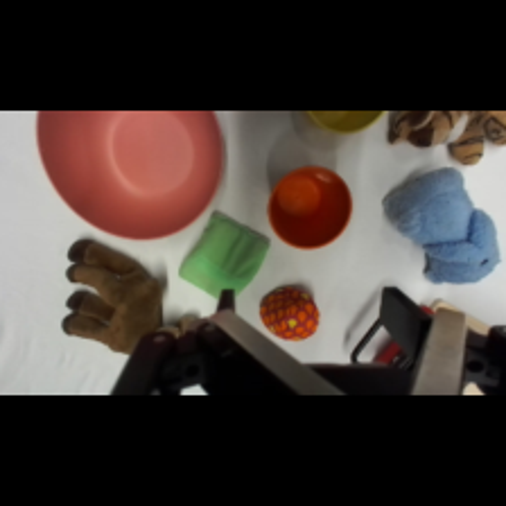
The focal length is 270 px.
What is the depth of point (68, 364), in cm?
41.2
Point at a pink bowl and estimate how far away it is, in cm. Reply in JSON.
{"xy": [129, 175], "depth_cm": 32.3}
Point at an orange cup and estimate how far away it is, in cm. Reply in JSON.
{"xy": [312, 206], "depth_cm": 33.5}
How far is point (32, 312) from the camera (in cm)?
38.4
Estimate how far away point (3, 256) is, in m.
0.36
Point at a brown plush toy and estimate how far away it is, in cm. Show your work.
Pixel: (127, 306)
Edges: (95, 340), (126, 258)
Size in pixels = sqrt((126 - 95)^2 + (340 - 258)^2) = 88 px
Real size ≈ 11.2 cm
Depth = focal length * real size / size in pixels = 270 * 11.2 / 88 = 34.4 cm
